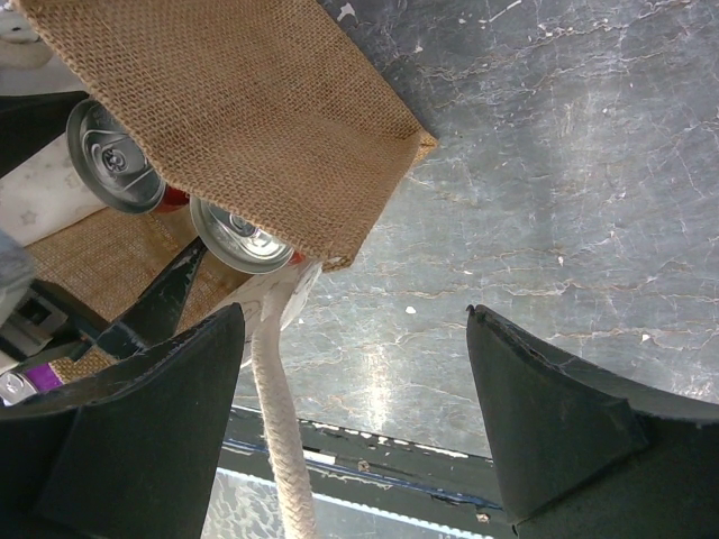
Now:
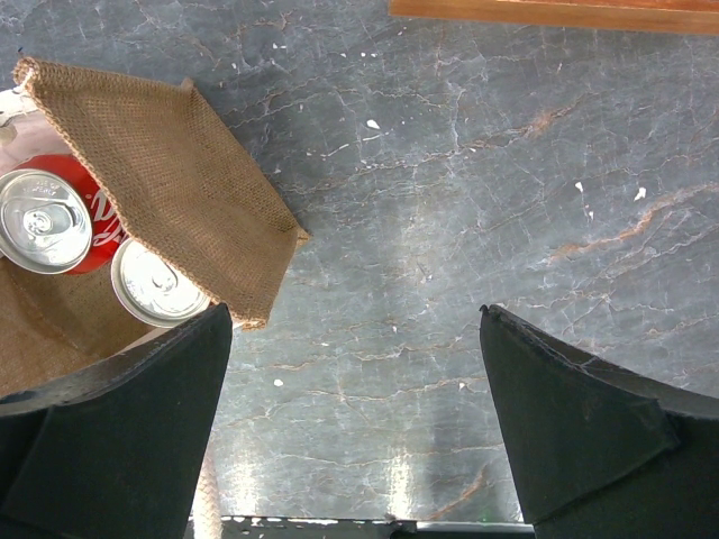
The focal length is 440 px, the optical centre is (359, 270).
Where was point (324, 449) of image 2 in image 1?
[458, 385]
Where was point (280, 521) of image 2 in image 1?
[407, 445]
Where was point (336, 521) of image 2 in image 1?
[466, 456]
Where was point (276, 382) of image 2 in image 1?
[409, 309]
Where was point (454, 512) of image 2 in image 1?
hidden
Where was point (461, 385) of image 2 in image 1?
[644, 337]
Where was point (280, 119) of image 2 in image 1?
out of view
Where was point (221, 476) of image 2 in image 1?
[349, 394]
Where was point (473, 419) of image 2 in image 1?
[655, 379]
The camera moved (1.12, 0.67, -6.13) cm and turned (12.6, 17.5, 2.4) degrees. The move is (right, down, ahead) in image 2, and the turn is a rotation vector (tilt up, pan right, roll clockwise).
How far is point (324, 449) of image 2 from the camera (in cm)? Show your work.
In image 1: (458, 385)
Lens distortion: small
Corrected for the turn = (458, 385) rotated by (-12.6, -17.5, -2.4) degrees = (331, 491)
Shift in y = 491 - 449 = 42 px
Pixels from centre = 491 - 270 = 221 px
Depth = (focal length * move down - pixels from centre * move ahead) / shift = (440 * 0.67 - 221 * (-6.13)) / 42 = (294.8 - (-1354.73)) / 42 = 1649.53 / 42 = 39.3 cm
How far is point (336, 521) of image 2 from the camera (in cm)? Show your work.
In image 1: (466, 456)
Lens distortion: small
Corrected for the turn = (466, 456) rotated by (-12.6, -17.5, -2.4) degrees = (344, 573)
Shift in y = 573 - 521 = 52 px
Pixels from centre = 573 - 270 = 303 px
Depth = (focal length * move down - pixels from centre * move ahead) / shift = (440 * 0.67 - 303 * (-6.13)) / 52 = (294.8 - (-1857.39)) / 52 = 2152.19 / 52 = 41.4 cm
